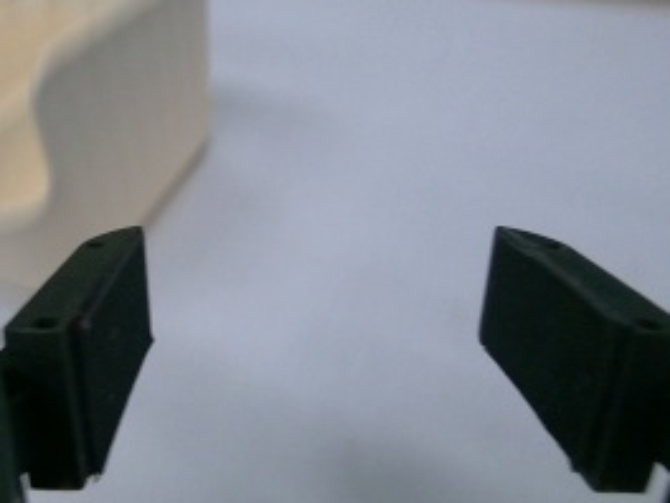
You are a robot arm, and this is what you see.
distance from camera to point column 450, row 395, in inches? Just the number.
7.9
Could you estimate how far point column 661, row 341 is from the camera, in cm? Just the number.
7.2
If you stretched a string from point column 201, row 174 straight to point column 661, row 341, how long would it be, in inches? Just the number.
10.1
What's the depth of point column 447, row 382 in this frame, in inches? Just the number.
8.0
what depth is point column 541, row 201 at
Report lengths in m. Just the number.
0.282
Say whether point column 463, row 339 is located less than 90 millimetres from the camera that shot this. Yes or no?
No
